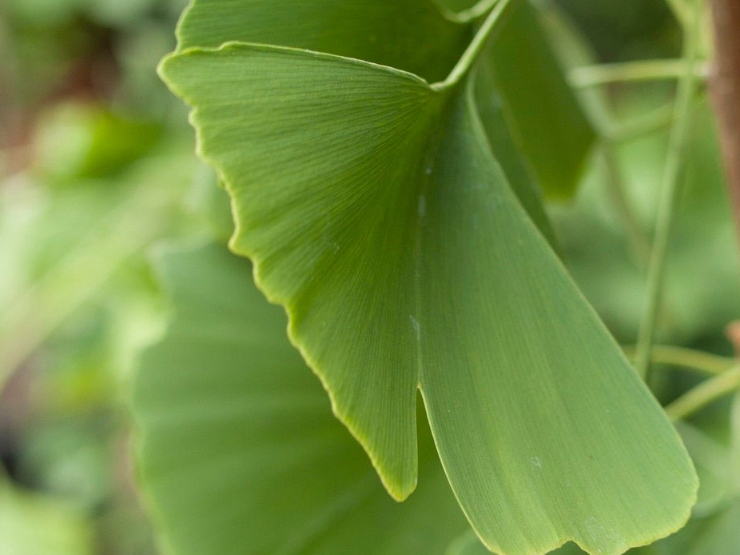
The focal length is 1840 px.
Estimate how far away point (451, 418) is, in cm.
22.2
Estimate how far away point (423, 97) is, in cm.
22.7
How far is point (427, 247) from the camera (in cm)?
22.9
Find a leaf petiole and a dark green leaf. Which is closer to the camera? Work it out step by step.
Leaf petiole: pixel (677, 135), depth ≈ 28.0 cm
Dark green leaf: pixel (433, 299), depth ≈ 22.7 cm
Depths: 22.7 < 28.0
Closer: dark green leaf
